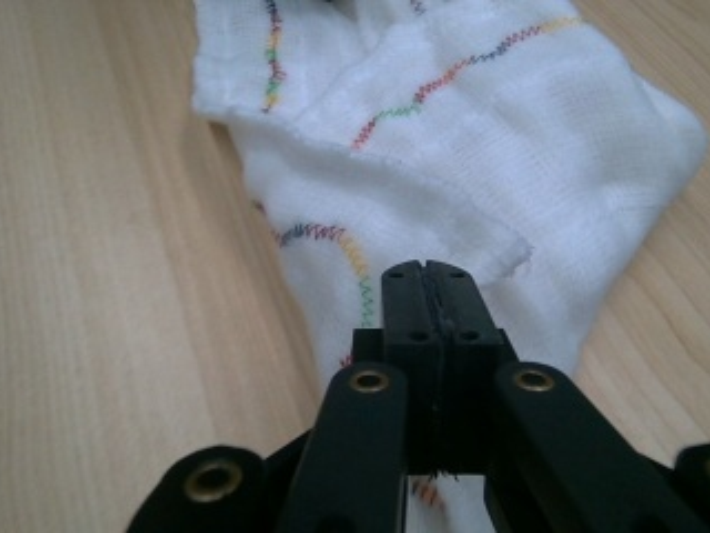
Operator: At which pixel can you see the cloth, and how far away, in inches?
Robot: (469,134), 6.6 inches
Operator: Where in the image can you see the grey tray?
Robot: Not found
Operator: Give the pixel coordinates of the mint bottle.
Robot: Not in frame
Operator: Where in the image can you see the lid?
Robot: Not in view
